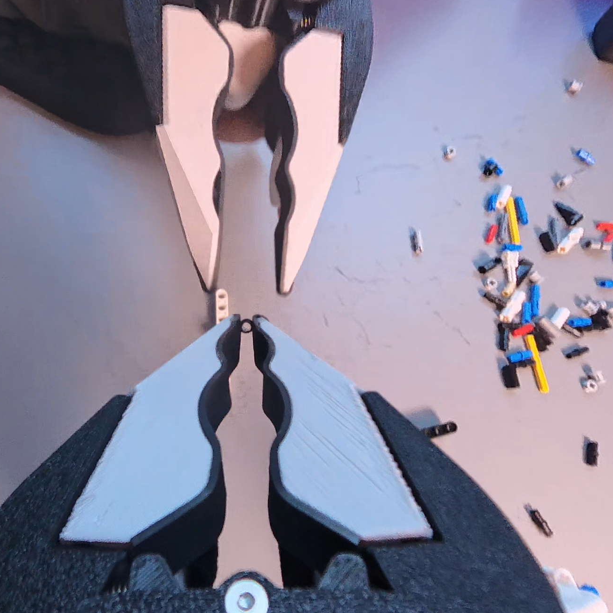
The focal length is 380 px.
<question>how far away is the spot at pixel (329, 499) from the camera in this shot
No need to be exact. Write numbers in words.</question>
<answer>Seven centimetres.</answer>
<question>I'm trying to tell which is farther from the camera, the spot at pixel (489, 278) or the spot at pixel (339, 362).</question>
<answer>The spot at pixel (489, 278).</answer>
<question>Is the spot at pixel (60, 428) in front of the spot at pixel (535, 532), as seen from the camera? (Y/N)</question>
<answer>Y.</answer>
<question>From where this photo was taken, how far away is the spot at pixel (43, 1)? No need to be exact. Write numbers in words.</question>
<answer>Twenty-five centimetres.</answer>
